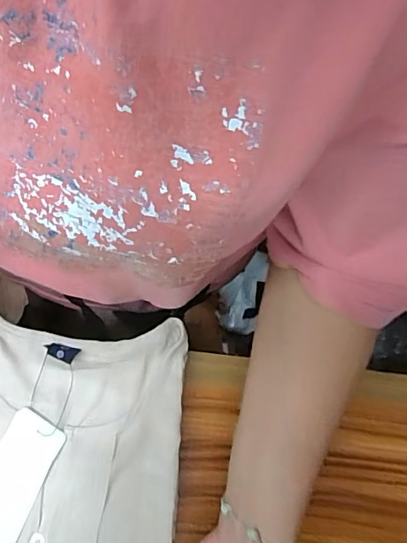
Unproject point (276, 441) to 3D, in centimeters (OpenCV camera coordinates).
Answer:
(4.4, 11.0, 34.6)

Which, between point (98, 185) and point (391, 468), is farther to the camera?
point (391, 468)

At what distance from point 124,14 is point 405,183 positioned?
0.539ft

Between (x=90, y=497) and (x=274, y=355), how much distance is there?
187 mm

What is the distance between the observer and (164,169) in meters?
0.187

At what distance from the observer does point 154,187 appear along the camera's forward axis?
192 mm

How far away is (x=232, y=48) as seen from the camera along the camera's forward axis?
152 millimetres

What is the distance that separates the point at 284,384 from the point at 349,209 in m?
0.134

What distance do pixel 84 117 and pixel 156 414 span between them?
0.976ft

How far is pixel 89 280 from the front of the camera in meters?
0.343

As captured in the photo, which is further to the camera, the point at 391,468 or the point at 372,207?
the point at 391,468

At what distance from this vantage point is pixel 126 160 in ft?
0.598

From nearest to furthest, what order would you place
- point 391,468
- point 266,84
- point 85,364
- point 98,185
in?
point 266,84, point 98,185, point 85,364, point 391,468

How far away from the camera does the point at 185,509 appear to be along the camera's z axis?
1.382 feet

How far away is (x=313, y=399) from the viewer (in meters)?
0.343

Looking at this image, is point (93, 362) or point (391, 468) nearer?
point (93, 362)

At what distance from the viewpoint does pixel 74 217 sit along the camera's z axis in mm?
221

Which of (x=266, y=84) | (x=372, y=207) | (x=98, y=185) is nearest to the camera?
(x=266, y=84)

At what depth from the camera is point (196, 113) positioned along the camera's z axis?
6.78 inches

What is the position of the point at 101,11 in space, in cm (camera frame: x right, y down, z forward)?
(-3.5, -8.9, 14.6)

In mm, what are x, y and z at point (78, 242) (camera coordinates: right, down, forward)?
(-64, -16, 229)

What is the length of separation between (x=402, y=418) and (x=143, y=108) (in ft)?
1.463

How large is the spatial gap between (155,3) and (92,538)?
0.379 metres
